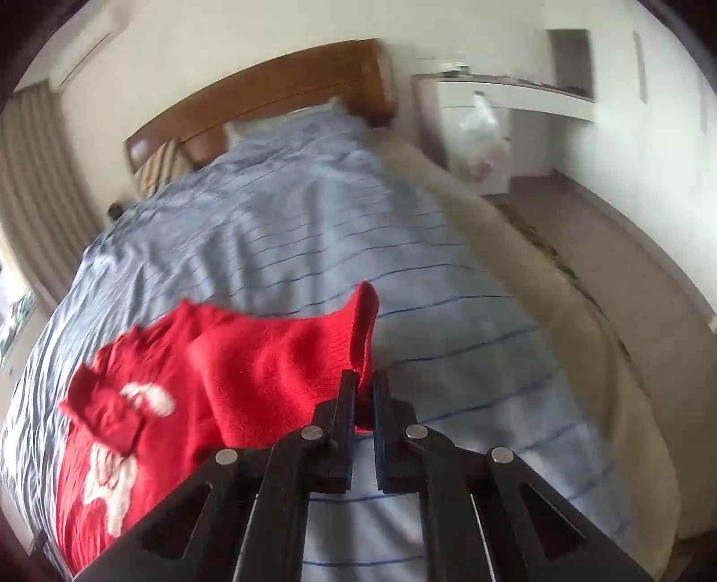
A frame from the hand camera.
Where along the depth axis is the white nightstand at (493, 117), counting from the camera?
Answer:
983 mm
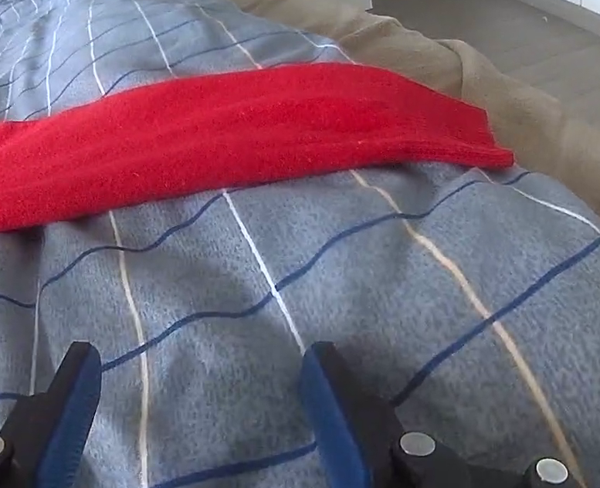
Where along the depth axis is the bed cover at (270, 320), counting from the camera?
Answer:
132 mm
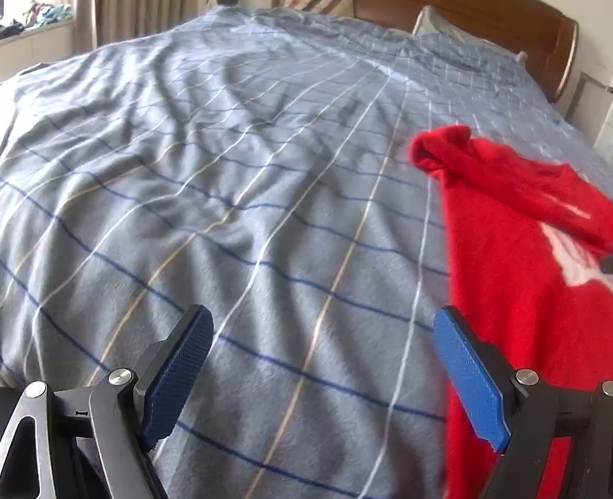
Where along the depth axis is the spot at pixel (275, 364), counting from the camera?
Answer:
151 mm
